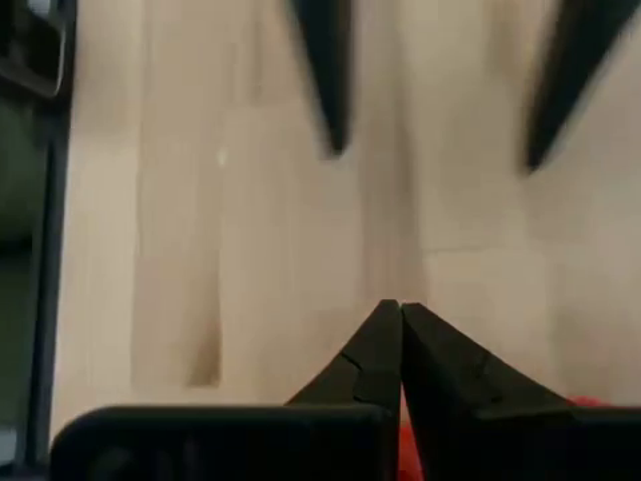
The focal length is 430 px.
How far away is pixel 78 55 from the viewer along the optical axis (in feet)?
0.856

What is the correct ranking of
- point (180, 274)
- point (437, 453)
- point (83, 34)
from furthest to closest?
point (83, 34)
point (180, 274)
point (437, 453)

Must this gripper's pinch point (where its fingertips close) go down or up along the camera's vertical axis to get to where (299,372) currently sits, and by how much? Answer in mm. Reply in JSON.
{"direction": "down", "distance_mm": 39}

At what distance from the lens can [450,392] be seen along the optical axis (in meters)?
0.063

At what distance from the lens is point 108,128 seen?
0.808 ft

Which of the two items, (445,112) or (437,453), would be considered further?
(445,112)

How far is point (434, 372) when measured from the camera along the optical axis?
0.233 ft

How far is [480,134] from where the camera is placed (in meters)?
0.186

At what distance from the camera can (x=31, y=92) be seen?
9.08 inches

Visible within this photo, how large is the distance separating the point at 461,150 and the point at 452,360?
137 mm

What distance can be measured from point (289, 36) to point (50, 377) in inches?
8.39

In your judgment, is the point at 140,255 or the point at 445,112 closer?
the point at 445,112

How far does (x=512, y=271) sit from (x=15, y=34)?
261 millimetres

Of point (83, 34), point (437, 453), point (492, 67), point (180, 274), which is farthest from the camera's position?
point (83, 34)

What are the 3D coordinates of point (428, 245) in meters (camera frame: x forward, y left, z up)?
(0.185, -0.047, -0.002)

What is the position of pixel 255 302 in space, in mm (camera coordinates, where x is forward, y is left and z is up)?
(205, 30, -29)

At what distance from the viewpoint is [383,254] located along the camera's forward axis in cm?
19.1

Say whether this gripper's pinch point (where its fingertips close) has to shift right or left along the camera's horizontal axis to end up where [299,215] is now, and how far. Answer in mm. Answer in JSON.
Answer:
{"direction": "left", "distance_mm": 28}

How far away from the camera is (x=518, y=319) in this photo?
0.557ft

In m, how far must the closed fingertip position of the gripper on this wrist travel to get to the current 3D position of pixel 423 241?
0.085

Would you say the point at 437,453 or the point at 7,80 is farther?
the point at 7,80

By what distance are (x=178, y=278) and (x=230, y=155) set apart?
66 mm

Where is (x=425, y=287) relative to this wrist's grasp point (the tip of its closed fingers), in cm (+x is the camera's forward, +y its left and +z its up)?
(7.5, -2.6, -0.1)

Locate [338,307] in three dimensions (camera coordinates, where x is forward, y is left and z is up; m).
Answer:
(0.193, -0.008, -0.030)

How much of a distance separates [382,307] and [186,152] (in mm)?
165

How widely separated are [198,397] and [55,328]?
3.56 inches

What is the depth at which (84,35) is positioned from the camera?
26.2cm
